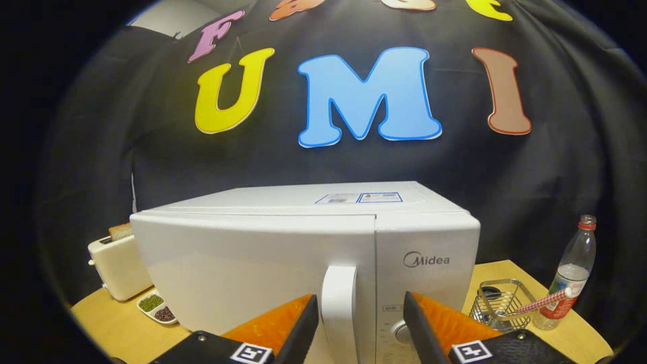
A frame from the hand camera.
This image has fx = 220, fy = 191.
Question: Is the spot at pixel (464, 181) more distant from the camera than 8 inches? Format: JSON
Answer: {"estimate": true}

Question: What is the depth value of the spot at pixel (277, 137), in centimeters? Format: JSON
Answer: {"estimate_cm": 57.3}

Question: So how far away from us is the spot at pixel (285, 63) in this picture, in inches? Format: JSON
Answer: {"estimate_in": 22.0}

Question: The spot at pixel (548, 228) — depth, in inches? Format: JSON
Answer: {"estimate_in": 12.8}

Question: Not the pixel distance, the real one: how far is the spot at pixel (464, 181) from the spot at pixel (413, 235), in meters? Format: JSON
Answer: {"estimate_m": 0.404}

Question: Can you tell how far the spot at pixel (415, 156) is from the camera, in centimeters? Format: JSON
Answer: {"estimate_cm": 47.0}

